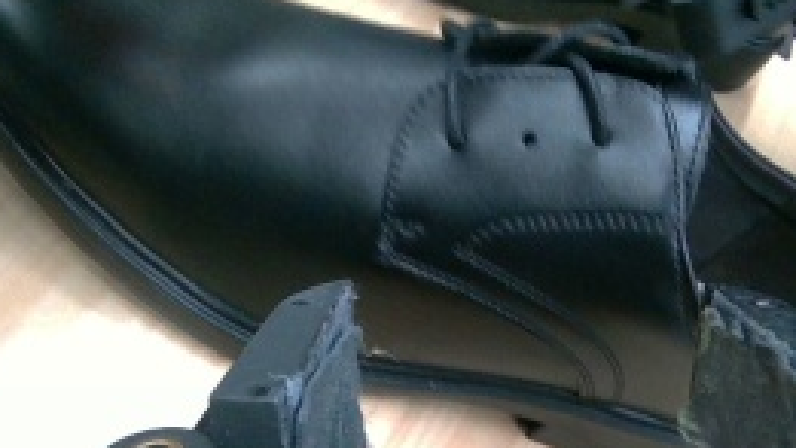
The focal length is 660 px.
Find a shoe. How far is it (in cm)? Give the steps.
Pixel: (269, 147)
Edge pixels: (366, 381), (478, 26)
Size in the image = sqrt((478 - 366)^2 + (381 - 26)^2) = 372 px
Physical size ≈ 10.3 cm
Depth = focal length * physical size / size in the image = 660 * 10.3 / 372 = 18.3 cm
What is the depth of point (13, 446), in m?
0.162
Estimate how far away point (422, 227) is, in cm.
16.7
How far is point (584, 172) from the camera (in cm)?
16.3
